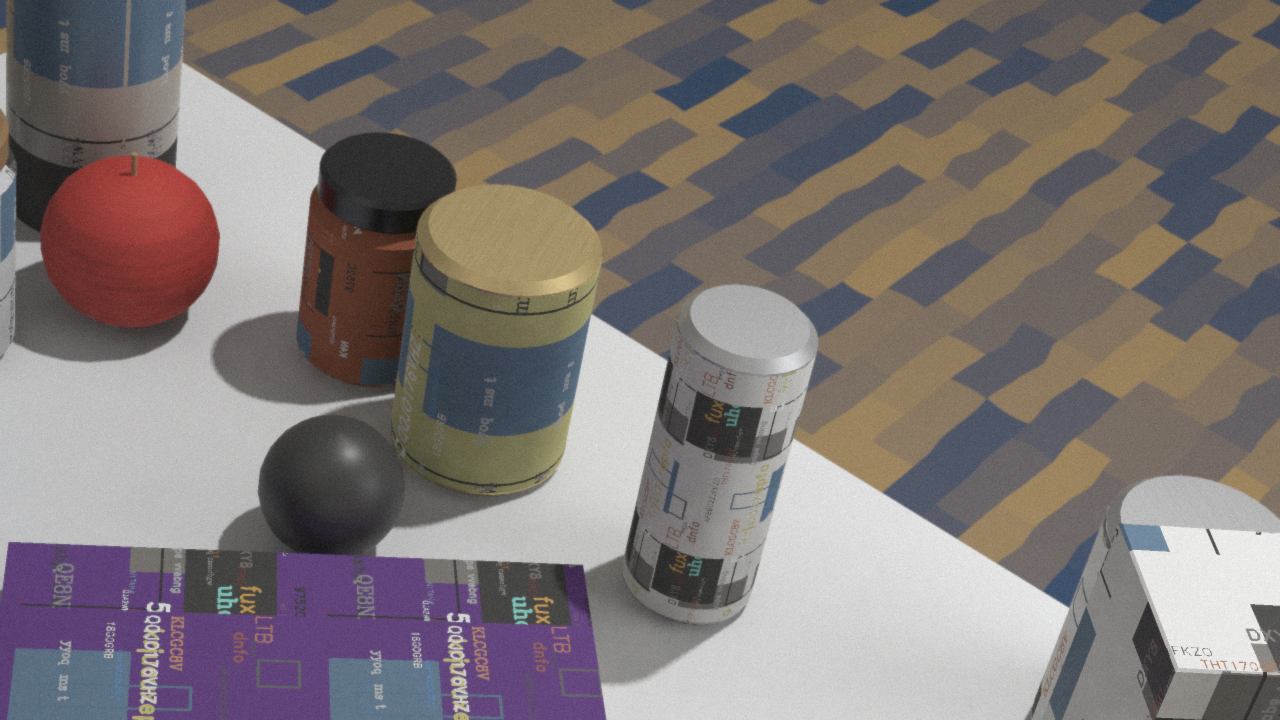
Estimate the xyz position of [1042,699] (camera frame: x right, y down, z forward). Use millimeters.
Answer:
(154, 130, 897)

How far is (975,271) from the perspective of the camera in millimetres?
2474

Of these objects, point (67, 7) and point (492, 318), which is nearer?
point (492, 318)

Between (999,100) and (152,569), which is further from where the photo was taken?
(999,100)

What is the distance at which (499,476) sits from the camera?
0.95 meters

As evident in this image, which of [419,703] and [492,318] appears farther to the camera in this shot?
[492,318]

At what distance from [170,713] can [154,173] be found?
271mm

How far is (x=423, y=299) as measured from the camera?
91.8 centimetres

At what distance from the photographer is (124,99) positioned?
101.4 cm

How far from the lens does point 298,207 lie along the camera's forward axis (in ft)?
3.62

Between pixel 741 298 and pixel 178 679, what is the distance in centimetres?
24.7

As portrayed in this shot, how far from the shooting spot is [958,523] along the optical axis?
7.015 feet

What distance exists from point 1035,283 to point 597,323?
1.47m

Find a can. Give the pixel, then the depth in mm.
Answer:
[718, 452], 866 mm

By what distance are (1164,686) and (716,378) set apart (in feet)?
0.82

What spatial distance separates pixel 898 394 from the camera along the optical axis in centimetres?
227.9

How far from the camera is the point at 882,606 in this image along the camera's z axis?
3.122ft

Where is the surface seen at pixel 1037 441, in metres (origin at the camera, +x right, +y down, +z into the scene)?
(0.384, 0.079, 2.257)
